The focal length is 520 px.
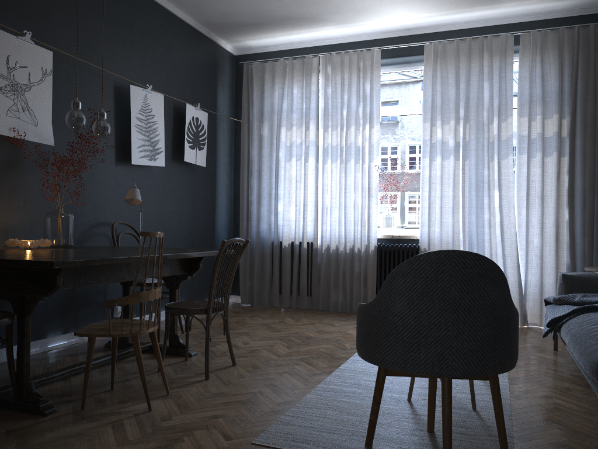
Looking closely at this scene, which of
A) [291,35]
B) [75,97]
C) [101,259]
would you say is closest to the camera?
[101,259]

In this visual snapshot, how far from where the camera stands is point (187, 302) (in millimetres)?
3291

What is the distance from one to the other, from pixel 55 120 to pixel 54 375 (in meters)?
1.85

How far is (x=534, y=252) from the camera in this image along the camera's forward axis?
487 centimetres

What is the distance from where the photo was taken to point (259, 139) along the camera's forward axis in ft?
19.3

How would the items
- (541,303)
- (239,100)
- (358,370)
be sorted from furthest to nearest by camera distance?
(239,100) > (541,303) > (358,370)

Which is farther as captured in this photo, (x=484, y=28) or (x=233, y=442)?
(x=484, y=28)

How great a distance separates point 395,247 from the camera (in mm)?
5398

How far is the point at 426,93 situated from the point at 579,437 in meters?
3.77

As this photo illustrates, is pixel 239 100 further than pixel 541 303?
Yes

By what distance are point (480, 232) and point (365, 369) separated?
92.4 inches

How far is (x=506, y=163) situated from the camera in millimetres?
4918

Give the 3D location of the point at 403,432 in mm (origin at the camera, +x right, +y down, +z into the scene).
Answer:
(451, 863, 2241)

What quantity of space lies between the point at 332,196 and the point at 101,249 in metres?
2.82

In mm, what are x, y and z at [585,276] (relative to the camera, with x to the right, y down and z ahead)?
(2046, 314, 3698)

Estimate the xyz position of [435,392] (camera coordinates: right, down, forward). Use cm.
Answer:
(58, 68, 222)

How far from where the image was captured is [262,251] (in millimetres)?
5907

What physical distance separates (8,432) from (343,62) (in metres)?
4.59

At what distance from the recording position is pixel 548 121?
4.80m

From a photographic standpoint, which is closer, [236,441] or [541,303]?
[236,441]

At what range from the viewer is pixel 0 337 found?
2446 mm

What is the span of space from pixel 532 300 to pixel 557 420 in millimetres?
2664

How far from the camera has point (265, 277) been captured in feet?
19.2
